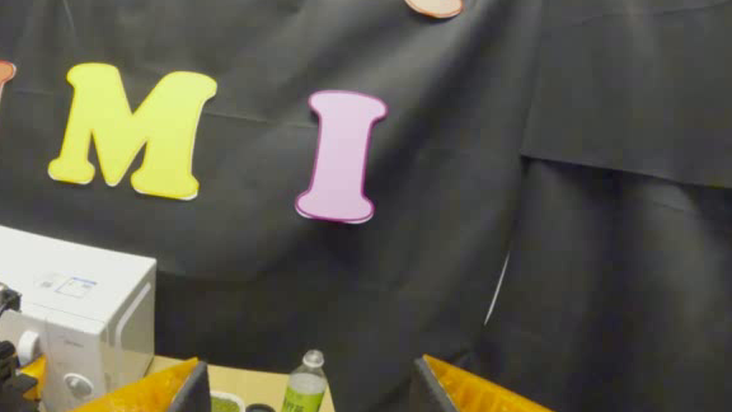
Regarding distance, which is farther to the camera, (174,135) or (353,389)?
(353,389)

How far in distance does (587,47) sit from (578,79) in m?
0.093

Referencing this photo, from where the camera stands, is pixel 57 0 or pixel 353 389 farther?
pixel 353 389

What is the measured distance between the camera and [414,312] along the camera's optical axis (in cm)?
95.1

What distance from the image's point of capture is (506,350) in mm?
870

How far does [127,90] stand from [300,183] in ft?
1.488

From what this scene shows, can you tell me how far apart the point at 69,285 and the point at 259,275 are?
43.5 centimetres

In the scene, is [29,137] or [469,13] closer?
[29,137]

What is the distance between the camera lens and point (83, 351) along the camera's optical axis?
0.390 m

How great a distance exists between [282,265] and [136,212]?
1.155 ft

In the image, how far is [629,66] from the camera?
0.655 meters

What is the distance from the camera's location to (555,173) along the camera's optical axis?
851mm

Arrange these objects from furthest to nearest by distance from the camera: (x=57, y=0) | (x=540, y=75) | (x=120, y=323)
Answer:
(x=540, y=75)
(x=57, y=0)
(x=120, y=323)

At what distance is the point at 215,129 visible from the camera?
0.798 meters

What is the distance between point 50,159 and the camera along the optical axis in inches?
27.13

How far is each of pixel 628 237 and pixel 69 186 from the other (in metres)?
1.164

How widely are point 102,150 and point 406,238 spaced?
71.9 centimetres

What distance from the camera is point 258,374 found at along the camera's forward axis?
29.99 inches

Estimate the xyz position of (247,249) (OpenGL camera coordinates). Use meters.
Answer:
(-0.256, -0.109, -0.842)

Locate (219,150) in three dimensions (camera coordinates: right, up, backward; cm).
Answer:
(-30.7, 13.4, -80.6)

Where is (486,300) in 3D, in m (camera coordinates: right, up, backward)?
(0.313, -0.270, -0.978)

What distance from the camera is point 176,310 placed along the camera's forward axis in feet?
2.685

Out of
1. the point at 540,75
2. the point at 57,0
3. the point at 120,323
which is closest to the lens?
the point at 120,323
